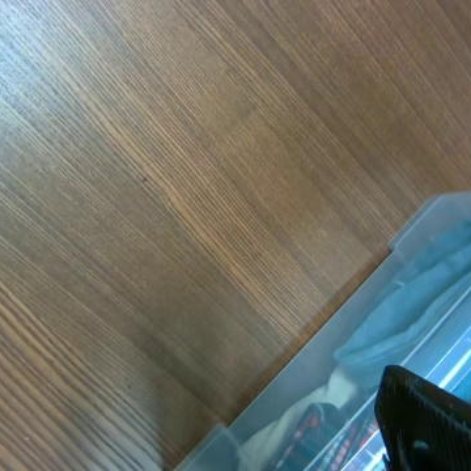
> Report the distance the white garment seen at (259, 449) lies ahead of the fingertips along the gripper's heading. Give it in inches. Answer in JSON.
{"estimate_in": 5.6}
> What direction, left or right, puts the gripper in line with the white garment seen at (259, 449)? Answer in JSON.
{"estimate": "right"}
